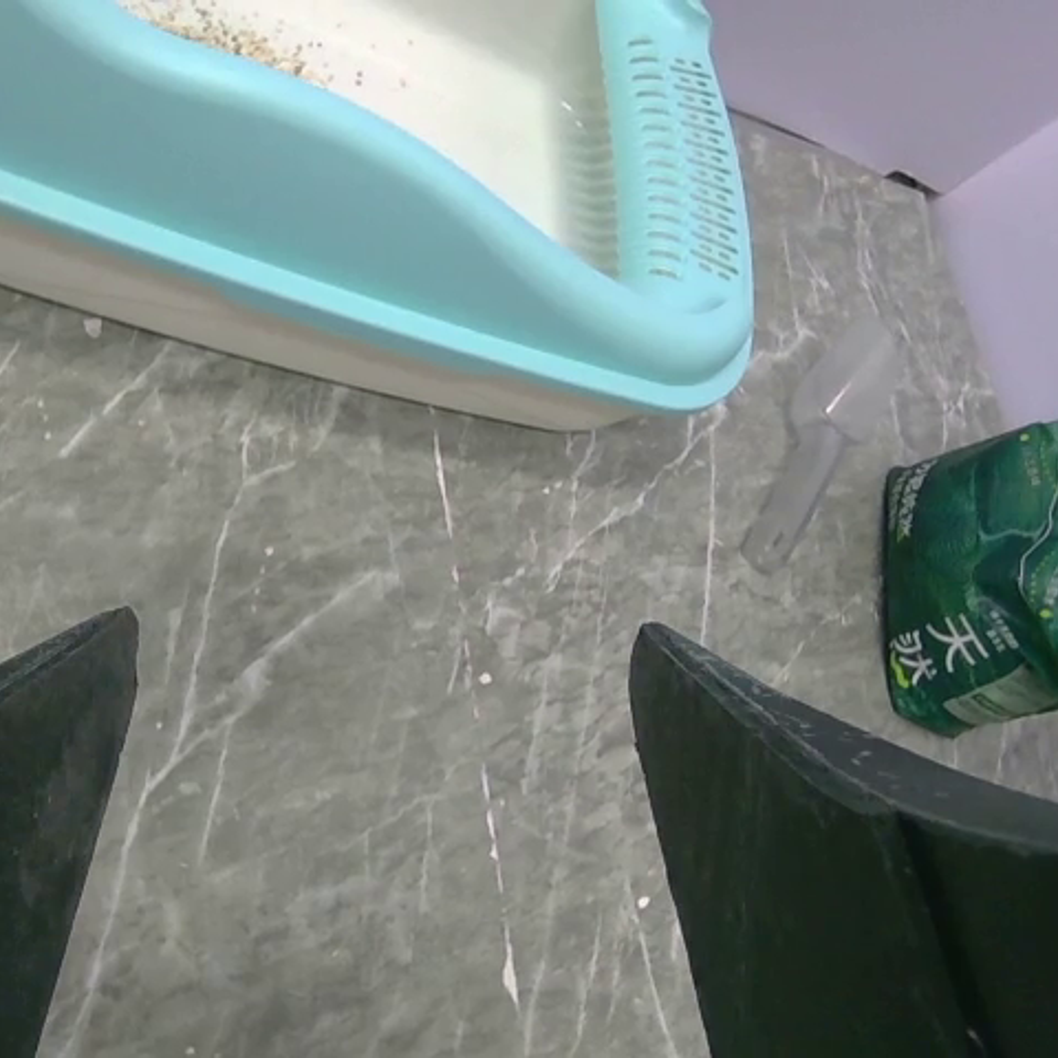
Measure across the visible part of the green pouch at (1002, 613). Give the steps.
Actual span ≈ 18.4 cm
Opposite edges: (1002, 437), (1002, 719)
Apparent span = 719 - 437 = 282 px
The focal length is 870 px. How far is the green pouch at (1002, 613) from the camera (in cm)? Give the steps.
Distance from the camera = focal length · actual span / apparent span = 870 · 18.4 / 282 = 56.8 cm
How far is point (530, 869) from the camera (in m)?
0.422
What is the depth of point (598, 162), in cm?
52.3
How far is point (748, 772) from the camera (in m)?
0.097
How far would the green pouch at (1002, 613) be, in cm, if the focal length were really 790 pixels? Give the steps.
Distance from the camera = focal length · actual span / apparent span = 790 · 18.4 / 282 = 51.5 cm
